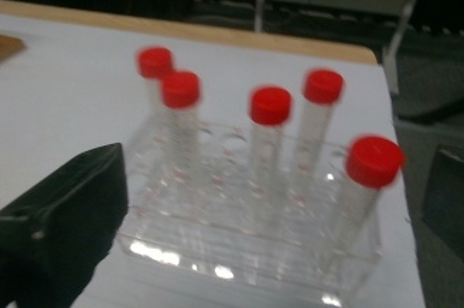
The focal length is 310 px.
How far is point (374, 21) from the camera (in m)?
1.970
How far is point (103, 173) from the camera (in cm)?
7.4
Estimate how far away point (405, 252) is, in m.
0.225
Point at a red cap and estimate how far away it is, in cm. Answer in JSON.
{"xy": [375, 158], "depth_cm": 11.6}
